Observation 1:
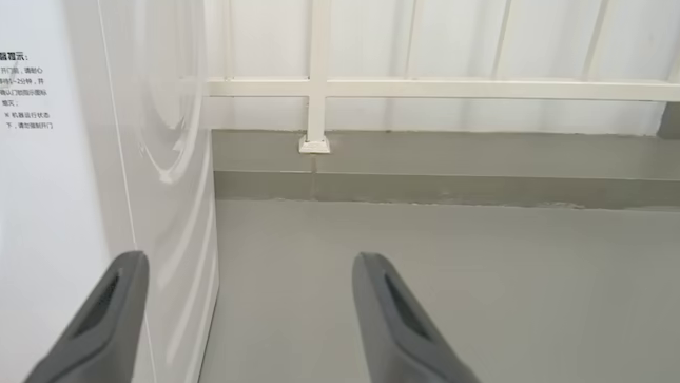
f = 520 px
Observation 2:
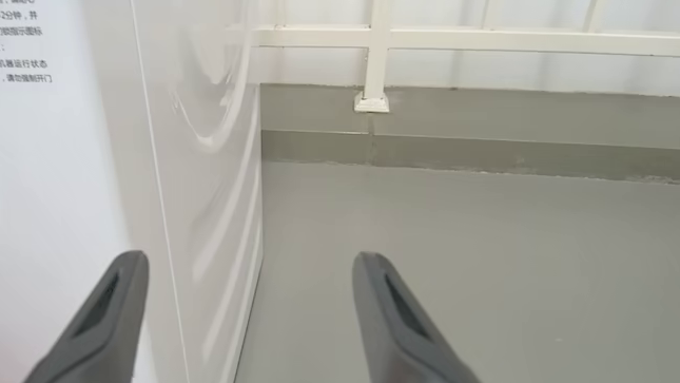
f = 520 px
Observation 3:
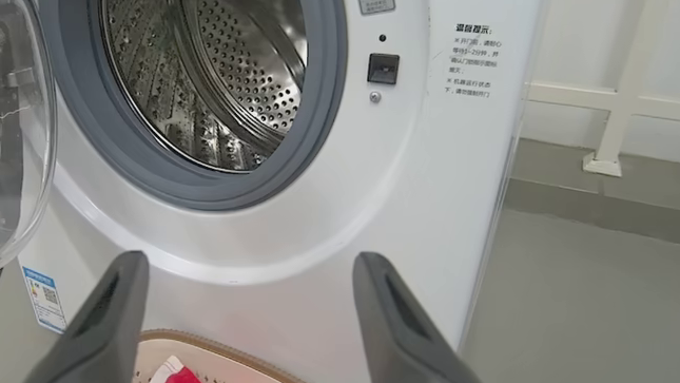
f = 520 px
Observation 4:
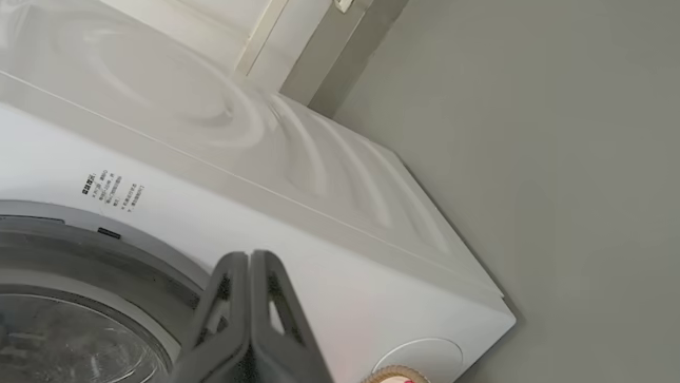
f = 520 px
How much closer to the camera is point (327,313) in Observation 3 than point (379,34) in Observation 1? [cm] 82.5
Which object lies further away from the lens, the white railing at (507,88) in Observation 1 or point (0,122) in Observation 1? white railing at (507,88) in Observation 1
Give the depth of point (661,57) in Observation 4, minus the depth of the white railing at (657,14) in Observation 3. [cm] -47.5
